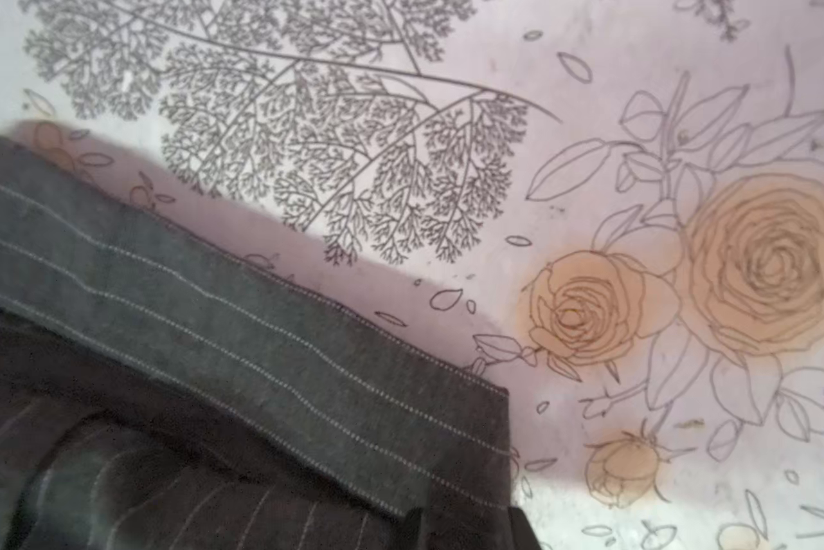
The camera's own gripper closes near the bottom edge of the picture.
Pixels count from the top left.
Lateral shift needed to align the end effector with the cloth at (161,442), in cm?
left: 7.3
Distance from the jaw tips to the cloth at (161,442) along the approach axis, in cm?
1.8
